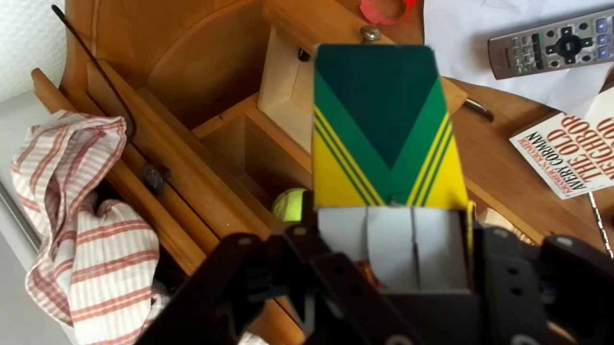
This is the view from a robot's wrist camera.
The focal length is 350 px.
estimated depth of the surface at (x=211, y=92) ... 53.8cm
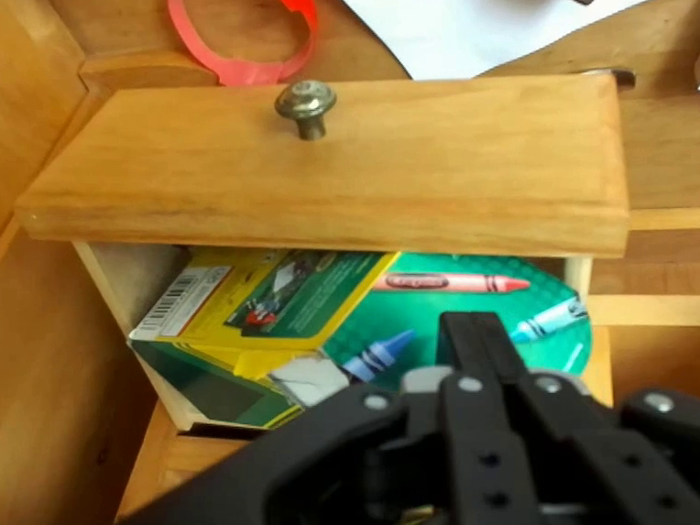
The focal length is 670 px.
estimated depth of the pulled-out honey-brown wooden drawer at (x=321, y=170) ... 23.0cm
